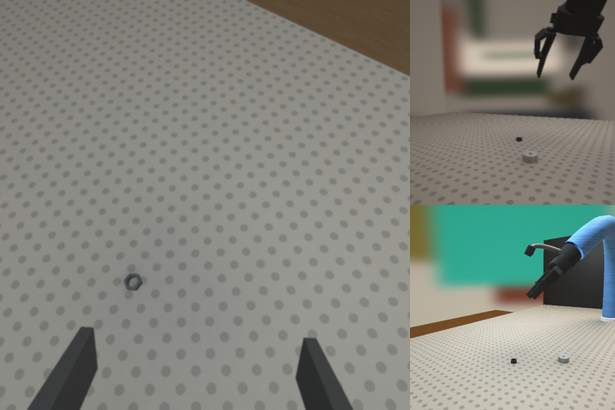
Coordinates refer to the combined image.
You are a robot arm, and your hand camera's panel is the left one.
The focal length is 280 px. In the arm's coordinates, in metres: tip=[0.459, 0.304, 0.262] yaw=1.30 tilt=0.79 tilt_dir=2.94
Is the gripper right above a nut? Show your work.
Nut: pixel (128, 279)
Where the gripper would land if it went straight down: (211, 347)
Error right in the picture ≈ -0.089 m
Error up in the picture ≈ 0.060 m
Picture right, in the arm's axes = (cos(yaw), sin(yaw)) = (cos(1.30), sin(1.30)) = (0.267, 0.964)
Picture up, in the arm's axes = (-sin(yaw), cos(yaw)) = (-0.964, 0.267)
Move = error right * picture right + error up * picture up = -0.089 * (0.267, 0.964) + 0.060 * (-0.964, 0.267) = (-0.082, -0.070) m
Goal = tip + move = (0.459, 0.304) + (-0.082, -0.070) = (0.377, 0.234) m
Distance to move = sqrt((-0.082)^2 + (-0.070)^2) = 0.108 m
Lined up (within 0.02 m)? 0.108 >= 0.02, so no
